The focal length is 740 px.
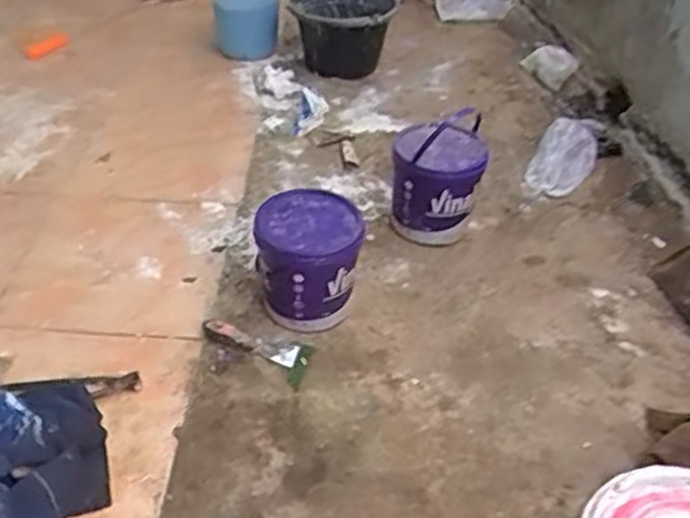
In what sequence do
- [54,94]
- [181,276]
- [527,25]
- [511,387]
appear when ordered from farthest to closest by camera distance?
1. [527,25]
2. [54,94]
3. [181,276]
4. [511,387]

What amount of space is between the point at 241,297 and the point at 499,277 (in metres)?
0.50

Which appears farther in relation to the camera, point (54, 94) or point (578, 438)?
point (54, 94)

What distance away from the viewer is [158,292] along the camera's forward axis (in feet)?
4.62

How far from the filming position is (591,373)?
1.29 metres

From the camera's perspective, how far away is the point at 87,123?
6.233 feet

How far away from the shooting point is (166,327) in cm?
132.4

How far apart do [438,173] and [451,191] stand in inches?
1.70

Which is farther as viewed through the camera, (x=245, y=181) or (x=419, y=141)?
(x=245, y=181)

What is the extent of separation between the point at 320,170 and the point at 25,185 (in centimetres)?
67.5

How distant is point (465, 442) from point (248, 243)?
0.61 meters

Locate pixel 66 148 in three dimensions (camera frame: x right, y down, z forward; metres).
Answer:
(-0.684, -0.272, 1.794)

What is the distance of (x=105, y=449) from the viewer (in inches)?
43.74

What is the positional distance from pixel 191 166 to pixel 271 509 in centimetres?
95.0

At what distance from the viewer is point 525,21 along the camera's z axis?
8.282ft

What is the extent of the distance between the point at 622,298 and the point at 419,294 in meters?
0.38

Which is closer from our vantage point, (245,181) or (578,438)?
(578,438)

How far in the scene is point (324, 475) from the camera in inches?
43.81

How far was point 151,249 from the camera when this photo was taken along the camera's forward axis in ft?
4.91

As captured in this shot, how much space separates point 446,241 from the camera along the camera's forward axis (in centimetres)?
149.7

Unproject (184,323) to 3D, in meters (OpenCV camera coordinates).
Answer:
(-0.291, 0.116, 1.336)

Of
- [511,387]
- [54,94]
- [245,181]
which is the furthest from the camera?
[54,94]

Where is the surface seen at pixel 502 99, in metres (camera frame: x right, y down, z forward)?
(0.430, -0.436, 2.059)
